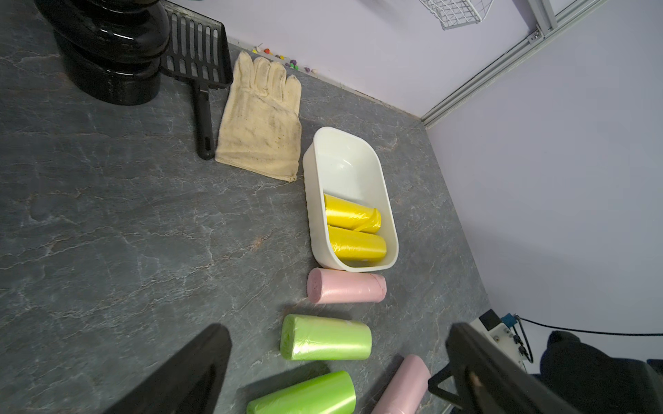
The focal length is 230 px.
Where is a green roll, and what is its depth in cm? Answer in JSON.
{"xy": [316, 338], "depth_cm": 30.0}
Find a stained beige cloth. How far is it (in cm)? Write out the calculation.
Pixel: (261, 127)
Edge pixels: (225, 106), (300, 125)
Apparent span = √((300 − 225)² + (125 − 106)²) = 77 px
Physical span ≈ 13.5 cm
Distance = focal length × physical span ÷ apparent span = 230 × 13.5 ÷ 77 = 40.3 cm
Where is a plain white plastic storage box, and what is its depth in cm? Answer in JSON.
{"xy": [342, 161], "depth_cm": 50.4}
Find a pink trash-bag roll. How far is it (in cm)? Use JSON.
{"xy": [332, 286], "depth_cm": 33.9}
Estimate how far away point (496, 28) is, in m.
0.622
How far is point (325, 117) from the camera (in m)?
0.534
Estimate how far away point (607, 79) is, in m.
0.571
